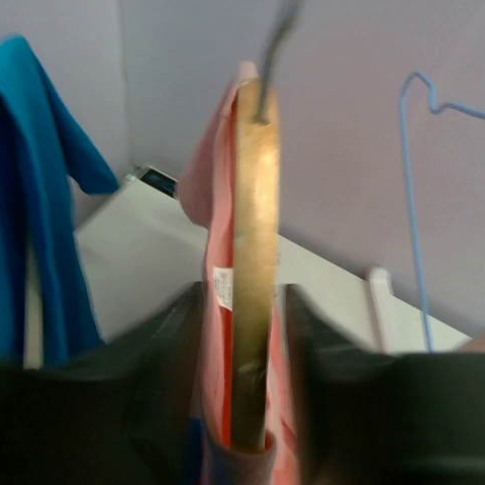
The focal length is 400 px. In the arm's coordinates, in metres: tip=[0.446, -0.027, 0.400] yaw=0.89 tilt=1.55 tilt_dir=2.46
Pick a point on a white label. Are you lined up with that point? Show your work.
White label: at (222, 275)
Where the gripper would land if lowered vertically: (242, 290)
Error right in the image ≈ -0.012 m
Error up in the image ≈ -0.009 m (measured in the arm's xy plane; from this camera angle, the point appears above the landing spot)
Image right, in the arm's axes = (cos(yaw), sin(yaw)) = (cos(0.89), sin(0.89)) = (0.629, 0.777)
Image up, in the arm's axes = (-sin(yaw), cos(yaw)) = (-0.777, 0.629)
Move = error right × image right + error up × image up = -0.012 × (0.629, 0.777) + (-0.009) × (-0.777, 0.629) = (-0.001, -0.015) m
Target = tip + move = (0.446, -0.027) + (-0.001, -0.015) = (0.445, -0.042) m
Distance to move = √((-0.001)² + (-0.015)²) = 0.015 m
Lined up (within 0.02 m)? 0.015 < 0.02, so yes
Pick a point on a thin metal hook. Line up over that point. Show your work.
Thin metal hook: at (286, 29)
Where the gripper would land if lowered vertically: (242, 290)
Error right in the image ≈ 0.047 m
Error up in the image ≈ 0.363 m
Image right, in the arm's axes = (cos(yaw), sin(yaw)) = (cos(0.89), sin(0.89)) = (0.629, 0.777)
Image up, in the arm's axes = (-sin(yaw), cos(yaw)) = (-0.777, 0.629)
Move = error right × image right + error up × image up = 0.047 × (0.629, 0.777) + 0.363 × (-0.777, 0.629) = (-0.252, 0.265) m
Target = tip + move = (0.446, -0.027) + (-0.252, 0.265) = (0.194, 0.238) m
Distance to move = √((-0.252)² + 0.265²) = 0.366 m
Lined up already (within 0.02 m)? 0.366 ≥ 0.02, so no
